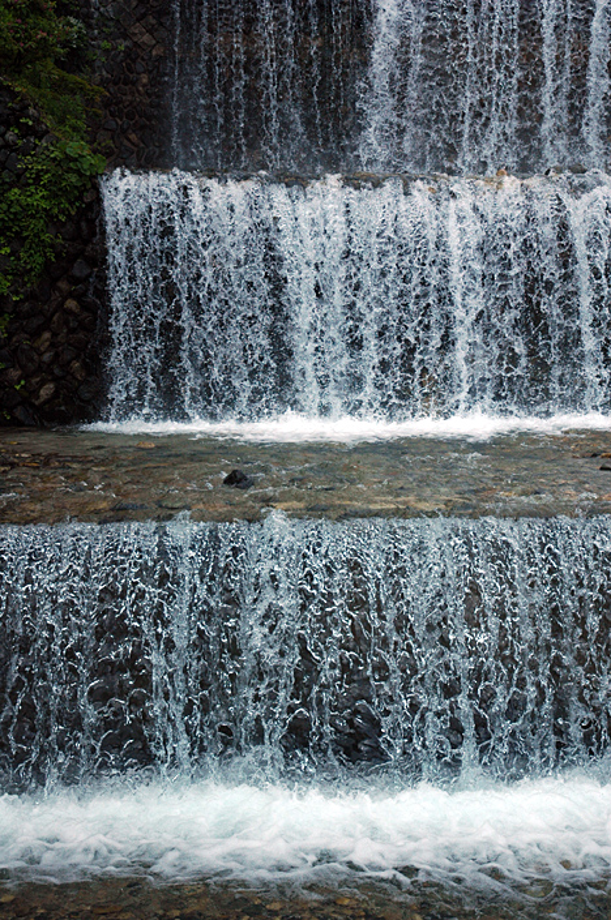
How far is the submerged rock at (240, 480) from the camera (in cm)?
447.5
